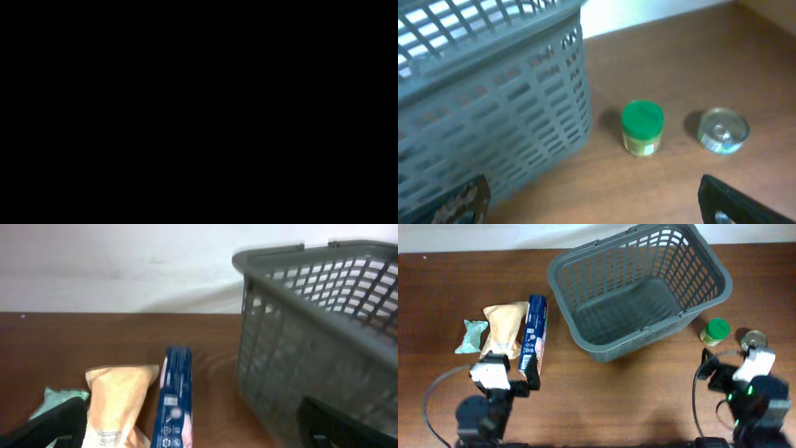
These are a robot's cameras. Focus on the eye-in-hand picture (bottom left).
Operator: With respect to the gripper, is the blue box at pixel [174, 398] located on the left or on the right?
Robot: Left, judging by the image.
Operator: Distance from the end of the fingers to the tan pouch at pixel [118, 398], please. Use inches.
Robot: The fingertips are 13.3 in from the tan pouch at pixel [118, 398].
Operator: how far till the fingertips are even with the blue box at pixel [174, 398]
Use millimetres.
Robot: 187 mm ahead.
